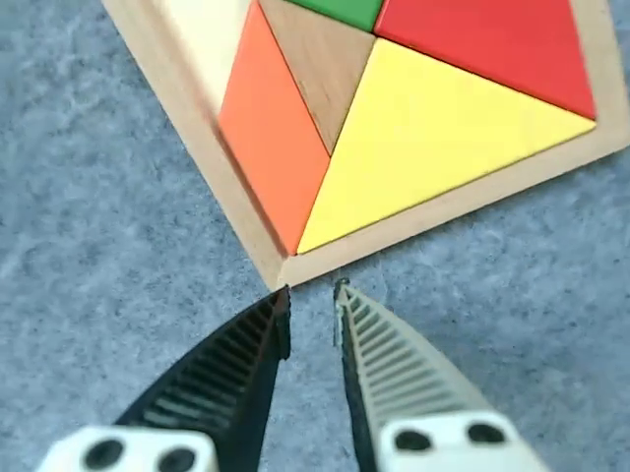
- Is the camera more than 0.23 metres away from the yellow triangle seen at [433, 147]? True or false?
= False
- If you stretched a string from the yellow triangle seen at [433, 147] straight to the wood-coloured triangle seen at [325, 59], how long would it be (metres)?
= 0.040
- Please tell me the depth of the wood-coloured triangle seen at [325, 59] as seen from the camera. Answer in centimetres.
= 12.2
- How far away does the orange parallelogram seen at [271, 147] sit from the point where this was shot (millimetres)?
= 132
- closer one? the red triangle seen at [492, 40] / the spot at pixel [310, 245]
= red triangle seen at [492, 40]
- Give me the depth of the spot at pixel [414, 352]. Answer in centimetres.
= 9.9
